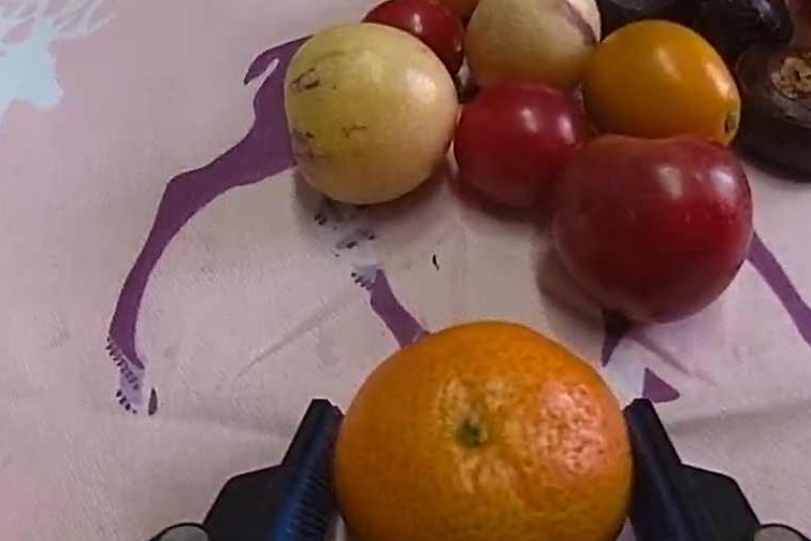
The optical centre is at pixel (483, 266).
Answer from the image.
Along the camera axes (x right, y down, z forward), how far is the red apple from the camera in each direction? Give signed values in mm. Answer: (32, -5, 117)
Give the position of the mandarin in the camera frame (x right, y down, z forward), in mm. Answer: (1, 28, 85)
